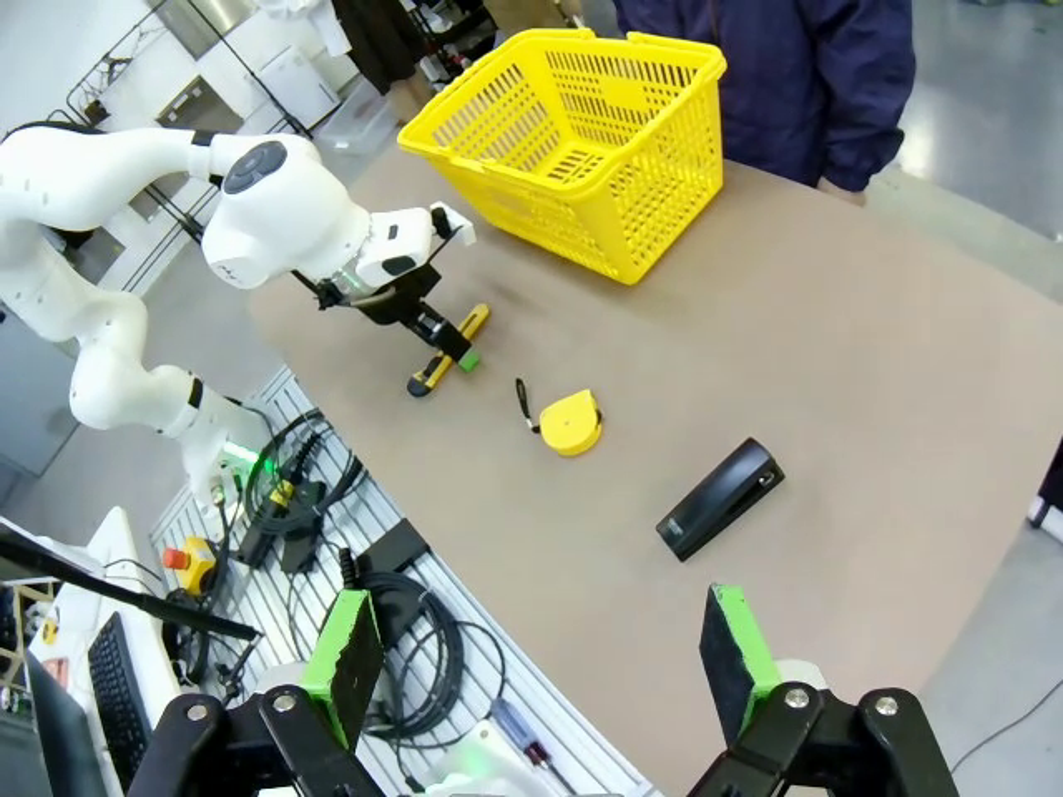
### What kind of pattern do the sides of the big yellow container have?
A grid of small slots

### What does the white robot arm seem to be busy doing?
It seems to be reaching down to pick up a utility knife from the table.

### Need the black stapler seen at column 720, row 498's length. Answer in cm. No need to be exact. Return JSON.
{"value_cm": 11}

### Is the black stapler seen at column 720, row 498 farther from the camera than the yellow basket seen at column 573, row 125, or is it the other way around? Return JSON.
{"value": "yellow basket"}

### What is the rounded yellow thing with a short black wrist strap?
It is a tape measure.

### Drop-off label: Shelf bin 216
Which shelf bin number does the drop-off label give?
The label gives shelf bin 216.

